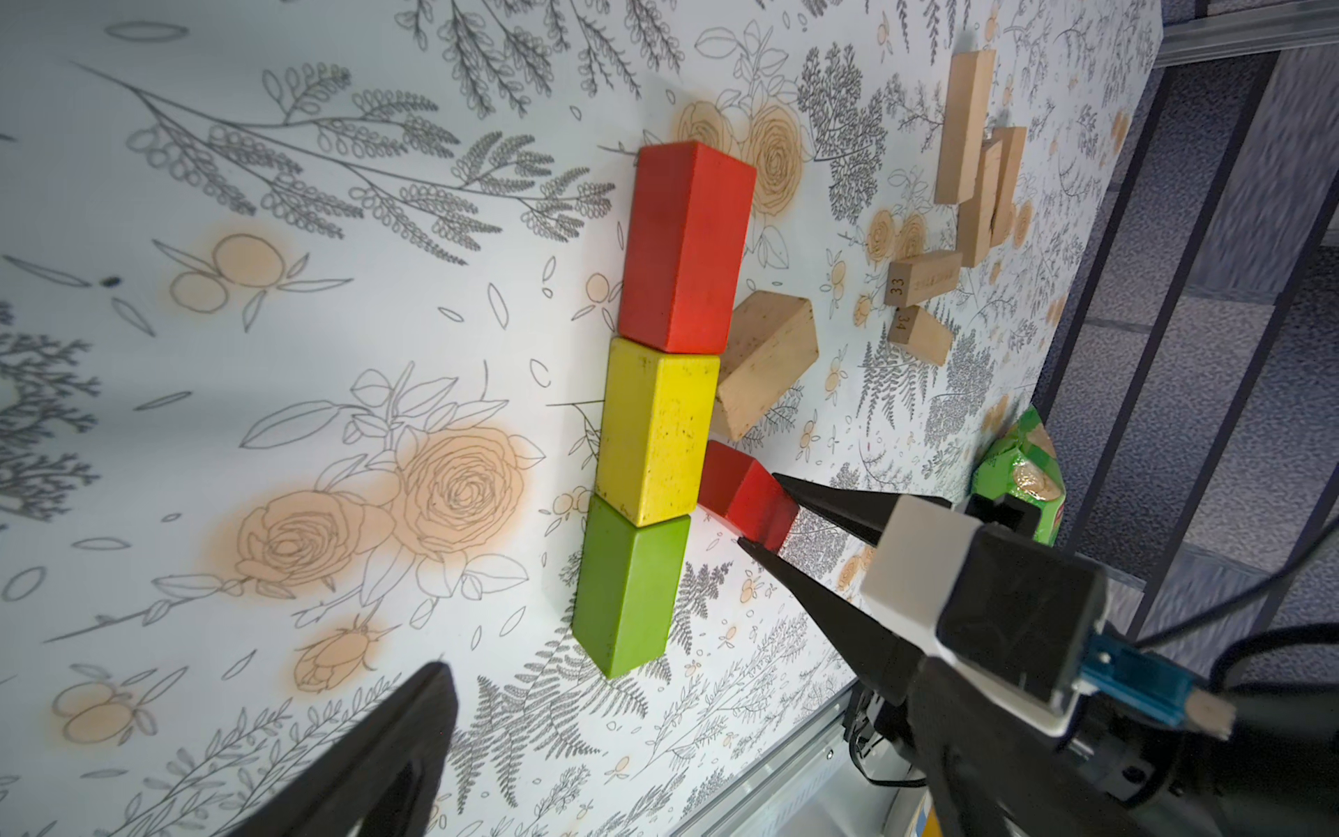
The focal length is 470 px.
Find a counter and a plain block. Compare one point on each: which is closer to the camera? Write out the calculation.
Counter: at (291, 364), depth ~ 11.5 cm
Plain block: at (768, 364), depth ~ 19.1 cm
Compare the depths: 11.5 < 19.1
Answer: counter
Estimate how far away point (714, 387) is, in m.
0.17
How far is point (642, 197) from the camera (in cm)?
15.7
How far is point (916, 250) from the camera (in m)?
0.31
